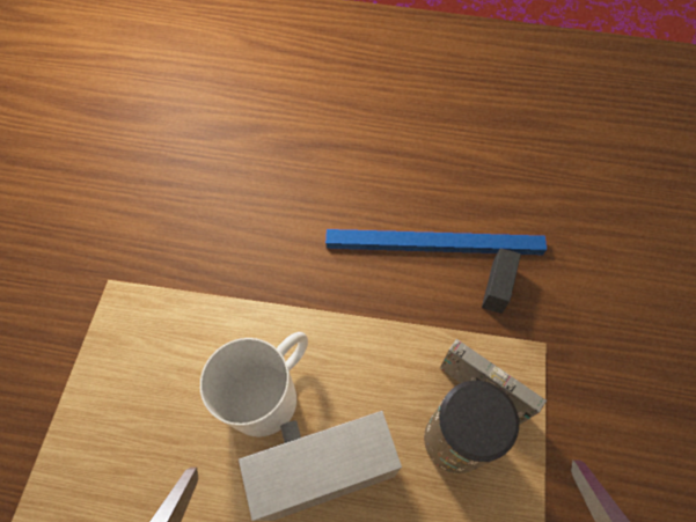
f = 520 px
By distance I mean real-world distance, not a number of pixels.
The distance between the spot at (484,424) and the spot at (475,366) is 8.4 cm.
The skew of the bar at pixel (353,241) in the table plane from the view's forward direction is 85 degrees.
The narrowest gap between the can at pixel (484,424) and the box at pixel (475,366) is 2.0 cm.
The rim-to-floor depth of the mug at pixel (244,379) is 8.5 cm.
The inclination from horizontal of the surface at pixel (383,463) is 0 degrees.
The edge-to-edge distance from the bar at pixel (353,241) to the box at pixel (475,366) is 13.4 cm.
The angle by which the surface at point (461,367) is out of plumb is 0 degrees.
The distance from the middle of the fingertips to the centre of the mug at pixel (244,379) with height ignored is 15.2 cm.
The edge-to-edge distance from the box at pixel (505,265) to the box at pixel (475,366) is 7.5 cm.
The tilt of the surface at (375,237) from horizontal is 1 degree.
